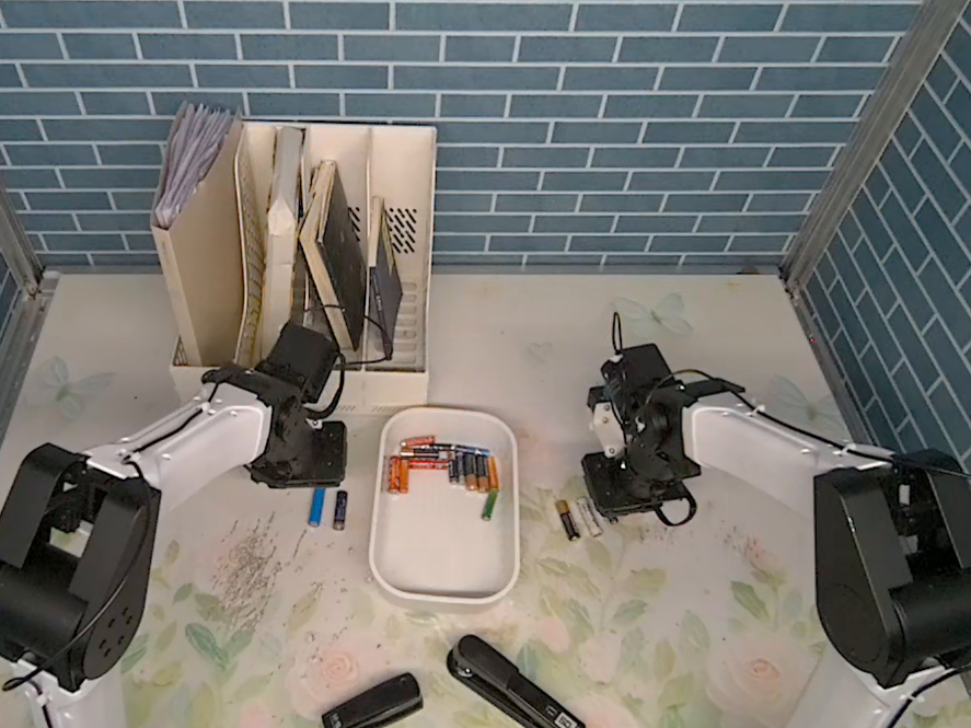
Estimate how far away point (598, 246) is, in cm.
124.0
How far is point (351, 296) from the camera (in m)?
1.067
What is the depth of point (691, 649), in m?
0.878
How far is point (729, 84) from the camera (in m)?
1.028
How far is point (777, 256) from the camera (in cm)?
127.0
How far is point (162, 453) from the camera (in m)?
0.565
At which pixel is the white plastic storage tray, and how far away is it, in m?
(450, 553), 0.946 m
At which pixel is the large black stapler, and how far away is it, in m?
(520, 696), 0.808 m
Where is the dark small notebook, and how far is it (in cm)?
(388, 285), 116.9 cm
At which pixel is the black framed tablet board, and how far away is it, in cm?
(331, 217), 99.5 cm
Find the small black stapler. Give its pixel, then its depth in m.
(366, 713), 0.795 m
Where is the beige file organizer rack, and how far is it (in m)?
(325, 231), 0.974 m
